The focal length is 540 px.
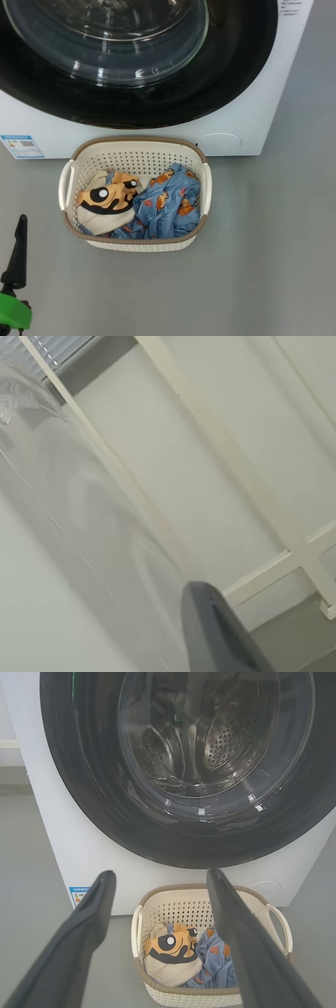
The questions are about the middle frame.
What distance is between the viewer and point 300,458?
1.154m

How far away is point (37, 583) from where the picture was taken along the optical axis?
0.875 ft

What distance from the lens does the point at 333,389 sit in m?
1.124

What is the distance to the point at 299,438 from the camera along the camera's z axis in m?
1.146

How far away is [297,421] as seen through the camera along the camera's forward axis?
113.8 cm

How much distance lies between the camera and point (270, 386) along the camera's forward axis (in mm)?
1110

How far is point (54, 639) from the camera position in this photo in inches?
10.75

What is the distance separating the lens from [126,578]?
379mm

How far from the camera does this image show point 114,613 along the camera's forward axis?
30.6 centimetres
